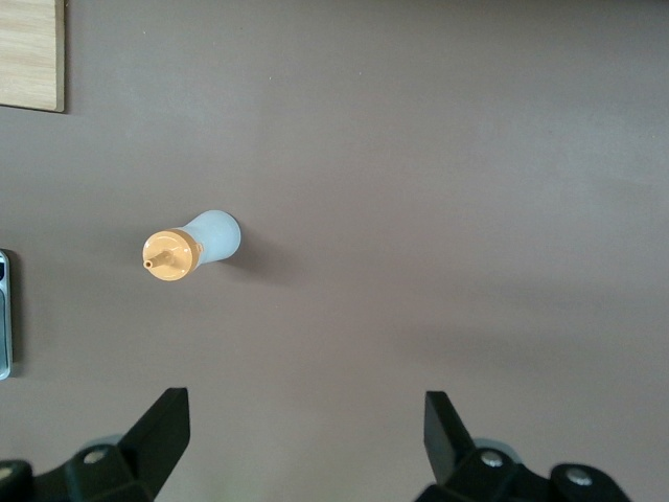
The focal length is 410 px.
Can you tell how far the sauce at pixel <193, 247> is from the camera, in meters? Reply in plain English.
The distance between the lens and the sauce at pixel <193, 247> is 0.422 m.
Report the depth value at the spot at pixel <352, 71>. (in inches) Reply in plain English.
From where the picture was taken, the spot at pixel <352, 71> is about 20.8 in away.
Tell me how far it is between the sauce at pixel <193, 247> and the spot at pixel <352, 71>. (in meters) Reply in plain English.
Going straight from the sauce at pixel <193, 247> to the spot at pixel <352, 71> covers 0.306 m.
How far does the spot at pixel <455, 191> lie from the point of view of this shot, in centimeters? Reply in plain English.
The spot at pixel <455, 191> lies at roughly 55.1 cm from the camera.
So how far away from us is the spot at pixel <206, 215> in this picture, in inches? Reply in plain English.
In this image, the depth of the spot at pixel <206, 215> is roughly 21.2 in.
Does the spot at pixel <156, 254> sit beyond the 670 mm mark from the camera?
No
